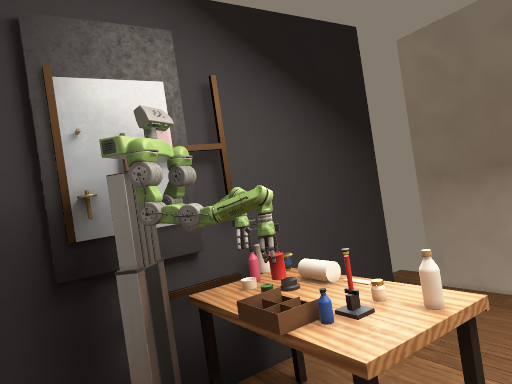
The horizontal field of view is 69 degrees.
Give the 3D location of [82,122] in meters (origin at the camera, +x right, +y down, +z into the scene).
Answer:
(-0.963, -0.386, 2.063)

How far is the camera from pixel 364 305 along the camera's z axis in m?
1.548

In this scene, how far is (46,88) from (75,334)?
4.393 ft

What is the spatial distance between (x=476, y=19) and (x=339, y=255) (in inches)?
97.85

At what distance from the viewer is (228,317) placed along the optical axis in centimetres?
175.5

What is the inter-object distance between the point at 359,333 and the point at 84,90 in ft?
6.134

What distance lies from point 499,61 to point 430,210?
154.5 centimetres

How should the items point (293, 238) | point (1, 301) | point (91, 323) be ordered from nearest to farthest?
point (1, 301)
point (91, 323)
point (293, 238)

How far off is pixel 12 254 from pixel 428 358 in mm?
2610

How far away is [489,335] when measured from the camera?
2.697 metres

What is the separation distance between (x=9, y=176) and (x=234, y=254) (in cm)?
142.2

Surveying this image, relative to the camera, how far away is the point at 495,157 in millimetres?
3389

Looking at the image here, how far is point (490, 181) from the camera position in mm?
3449

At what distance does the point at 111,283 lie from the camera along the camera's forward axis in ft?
7.096

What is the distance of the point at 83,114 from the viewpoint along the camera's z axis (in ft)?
6.789

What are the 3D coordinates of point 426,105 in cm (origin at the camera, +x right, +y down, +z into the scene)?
(177.7, -90.1, 387.3)

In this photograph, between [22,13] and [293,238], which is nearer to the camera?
[22,13]

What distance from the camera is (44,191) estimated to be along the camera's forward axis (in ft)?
6.402

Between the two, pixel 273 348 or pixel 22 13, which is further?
pixel 273 348

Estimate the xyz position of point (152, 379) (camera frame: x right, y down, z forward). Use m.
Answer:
(-0.468, 0.848, 1.680)

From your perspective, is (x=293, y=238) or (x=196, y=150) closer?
(x=196, y=150)

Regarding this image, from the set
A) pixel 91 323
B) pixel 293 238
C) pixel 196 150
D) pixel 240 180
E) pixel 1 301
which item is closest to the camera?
pixel 1 301

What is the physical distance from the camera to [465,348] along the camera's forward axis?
1.470m
